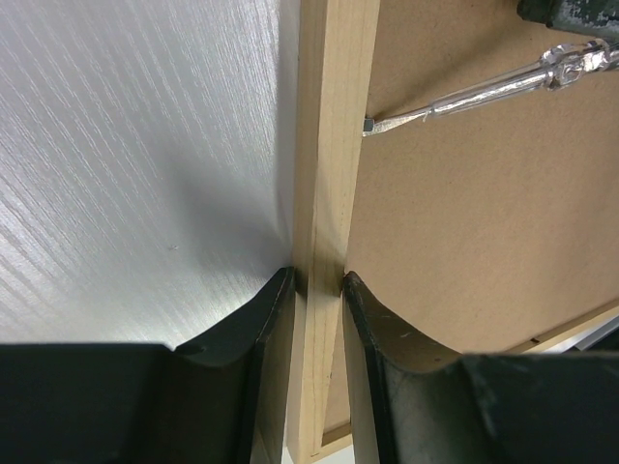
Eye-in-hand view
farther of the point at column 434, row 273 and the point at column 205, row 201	The point at column 434, row 273.
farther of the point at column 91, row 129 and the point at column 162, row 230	The point at column 162, row 230.
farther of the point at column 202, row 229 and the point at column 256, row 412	The point at column 202, row 229.
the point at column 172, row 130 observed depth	10.1 centimetres.
